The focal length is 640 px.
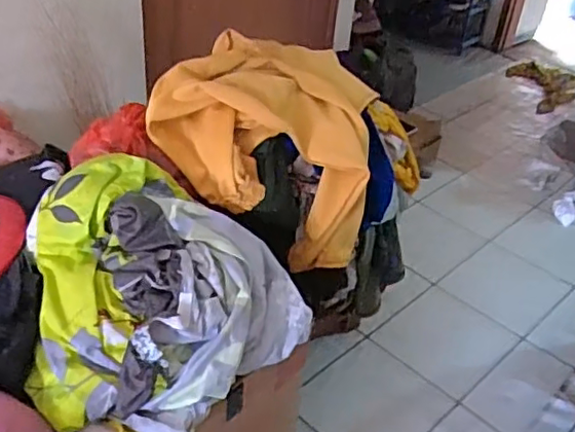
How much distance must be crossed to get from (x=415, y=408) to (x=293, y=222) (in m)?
0.656

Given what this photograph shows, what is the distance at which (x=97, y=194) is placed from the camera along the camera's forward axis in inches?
39.18

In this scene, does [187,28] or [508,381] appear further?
[187,28]

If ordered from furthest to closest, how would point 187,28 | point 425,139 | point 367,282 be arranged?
point 425,139, point 187,28, point 367,282

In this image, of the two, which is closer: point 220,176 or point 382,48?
point 220,176

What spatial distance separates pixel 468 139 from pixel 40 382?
7.507 ft

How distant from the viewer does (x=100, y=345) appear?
2.952ft

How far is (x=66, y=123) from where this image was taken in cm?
150.7

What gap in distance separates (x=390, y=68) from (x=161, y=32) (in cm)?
115.3

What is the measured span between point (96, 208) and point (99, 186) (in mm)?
35

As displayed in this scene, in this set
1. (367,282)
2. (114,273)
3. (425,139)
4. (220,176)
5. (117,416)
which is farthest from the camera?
(425,139)

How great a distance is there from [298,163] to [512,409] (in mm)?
910

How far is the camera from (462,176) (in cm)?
251.7

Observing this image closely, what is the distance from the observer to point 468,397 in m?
1.642

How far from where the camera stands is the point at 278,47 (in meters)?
1.325

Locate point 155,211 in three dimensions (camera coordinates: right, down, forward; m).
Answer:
(-0.206, -0.007, 0.990)

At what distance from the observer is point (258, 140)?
1.152 meters

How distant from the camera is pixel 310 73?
125.8cm

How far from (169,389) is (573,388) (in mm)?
1216

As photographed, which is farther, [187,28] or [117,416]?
[187,28]

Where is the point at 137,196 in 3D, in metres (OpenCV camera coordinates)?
(-0.230, -0.029, 0.969)

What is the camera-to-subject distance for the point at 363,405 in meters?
1.574

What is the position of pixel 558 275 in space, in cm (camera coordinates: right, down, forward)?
(88.6, 19.3, 210.5)
